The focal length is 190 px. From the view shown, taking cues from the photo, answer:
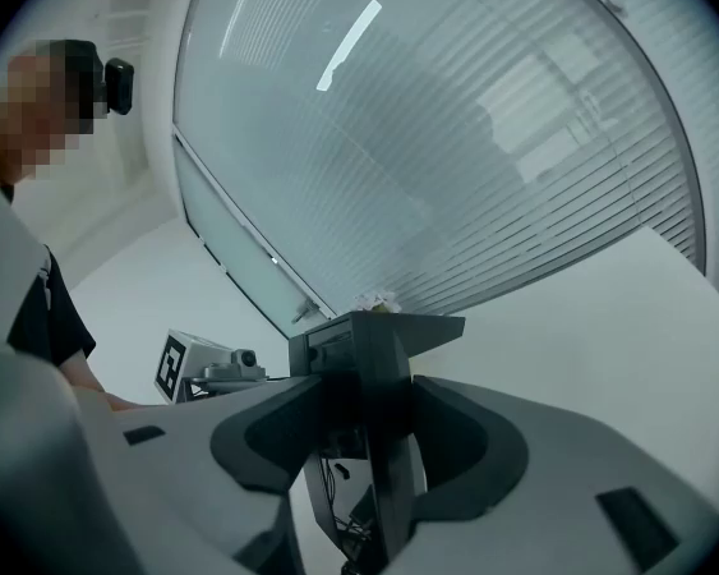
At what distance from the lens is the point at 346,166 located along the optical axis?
409 mm

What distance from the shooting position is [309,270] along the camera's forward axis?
0.73m

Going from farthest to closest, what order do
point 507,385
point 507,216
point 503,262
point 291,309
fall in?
point 291,309 → point 503,262 → point 507,216 → point 507,385

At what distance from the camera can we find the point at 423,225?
407 mm

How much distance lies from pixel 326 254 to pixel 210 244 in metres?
1.28

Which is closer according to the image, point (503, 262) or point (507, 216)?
point (507, 216)

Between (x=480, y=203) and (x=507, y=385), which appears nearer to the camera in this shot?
(x=507, y=385)

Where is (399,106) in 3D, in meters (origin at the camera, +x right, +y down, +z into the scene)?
(0.072, -0.339, 0.276)

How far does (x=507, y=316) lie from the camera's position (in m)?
0.33

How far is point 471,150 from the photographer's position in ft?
0.88

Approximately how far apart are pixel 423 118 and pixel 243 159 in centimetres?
61.8

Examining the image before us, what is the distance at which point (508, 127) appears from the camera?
209 mm

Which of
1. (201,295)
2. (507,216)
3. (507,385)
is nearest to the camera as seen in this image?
(507,385)

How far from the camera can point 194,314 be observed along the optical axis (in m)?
1.23

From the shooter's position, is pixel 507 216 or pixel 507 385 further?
pixel 507 216

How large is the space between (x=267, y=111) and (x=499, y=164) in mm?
595

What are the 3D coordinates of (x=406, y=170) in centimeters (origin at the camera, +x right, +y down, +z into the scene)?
(9.6, -24.0, 35.2)

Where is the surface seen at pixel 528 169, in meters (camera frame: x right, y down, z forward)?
(0.290, -0.201, 0.233)

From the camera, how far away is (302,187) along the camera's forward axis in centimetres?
50.9

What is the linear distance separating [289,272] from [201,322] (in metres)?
1.09

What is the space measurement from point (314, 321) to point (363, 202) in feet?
2.07

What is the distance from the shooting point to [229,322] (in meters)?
1.35

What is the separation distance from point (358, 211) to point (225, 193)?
687 mm
